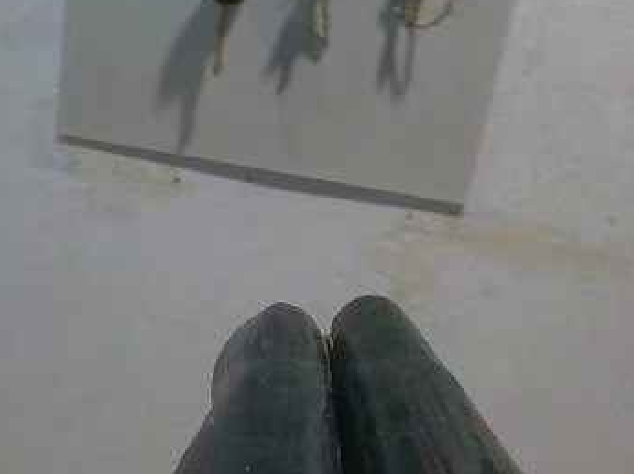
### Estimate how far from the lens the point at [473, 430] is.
69 mm.

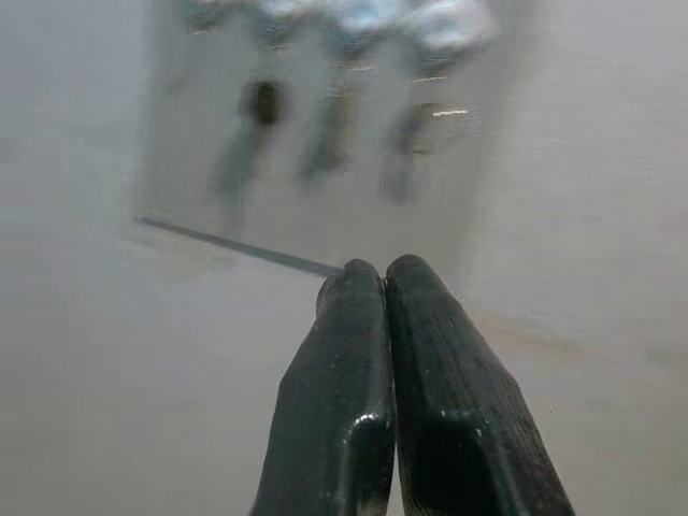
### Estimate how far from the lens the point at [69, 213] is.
409 mm.

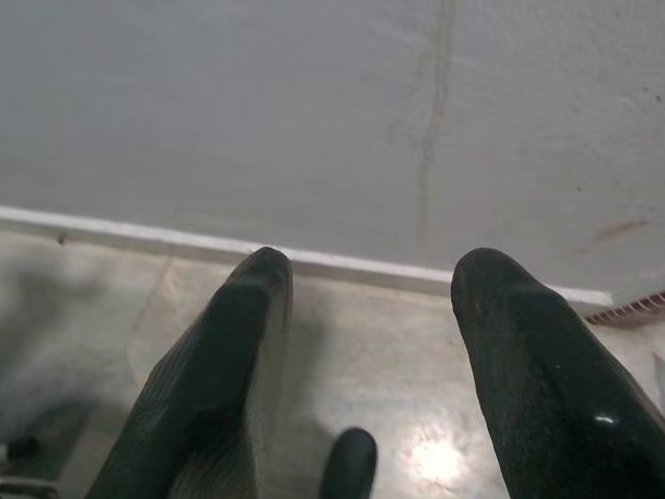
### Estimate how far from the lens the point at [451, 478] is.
627 mm.

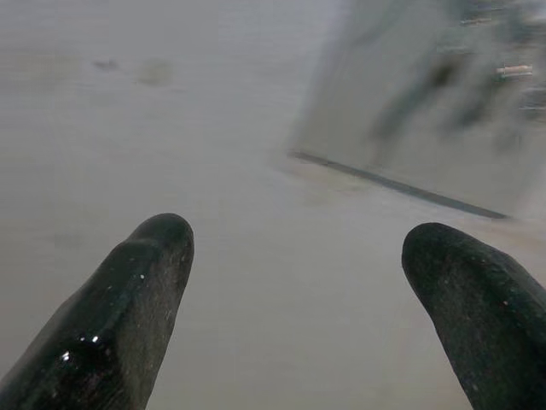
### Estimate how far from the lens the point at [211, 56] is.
308 mm.

